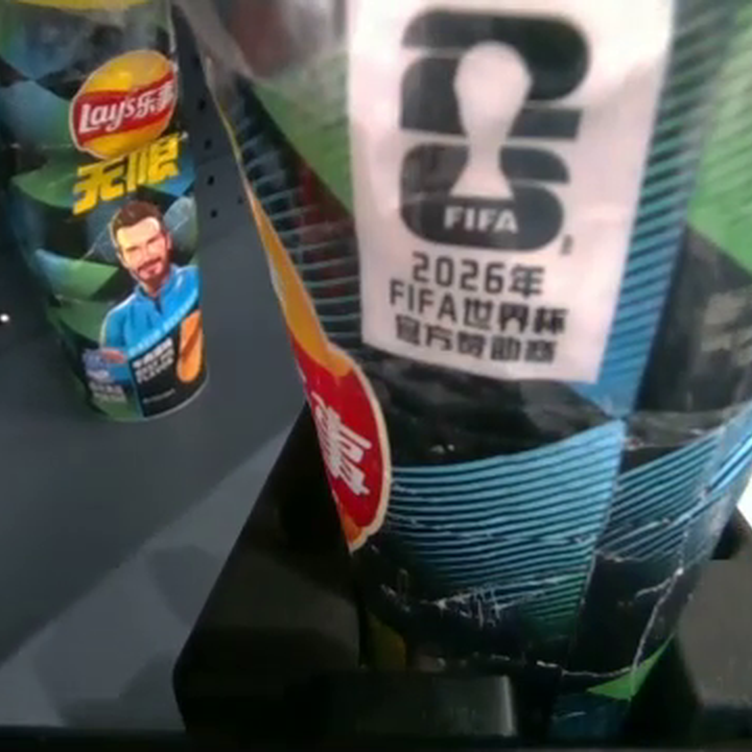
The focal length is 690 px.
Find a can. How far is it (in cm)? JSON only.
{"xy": [74, 59], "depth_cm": 21.8}
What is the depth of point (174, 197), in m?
0.281
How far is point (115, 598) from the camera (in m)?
0.276
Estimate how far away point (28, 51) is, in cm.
21.1
